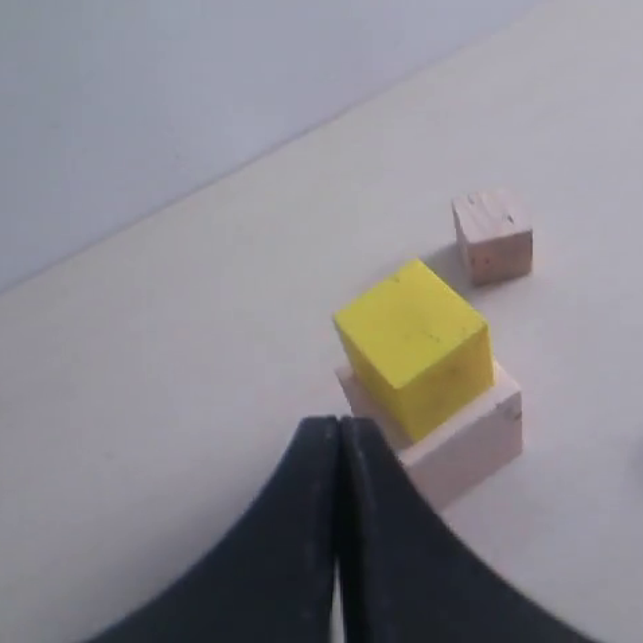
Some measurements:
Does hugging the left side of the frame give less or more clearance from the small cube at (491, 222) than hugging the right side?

more

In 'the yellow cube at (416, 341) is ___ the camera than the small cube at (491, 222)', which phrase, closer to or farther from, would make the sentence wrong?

farther from

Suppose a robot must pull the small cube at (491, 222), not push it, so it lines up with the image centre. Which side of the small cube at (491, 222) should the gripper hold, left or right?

left

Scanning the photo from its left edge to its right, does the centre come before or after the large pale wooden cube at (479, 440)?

before

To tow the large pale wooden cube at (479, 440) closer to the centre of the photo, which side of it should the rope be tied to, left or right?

left

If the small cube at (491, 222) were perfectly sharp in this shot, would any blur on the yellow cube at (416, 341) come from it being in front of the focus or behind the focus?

in front of the focus

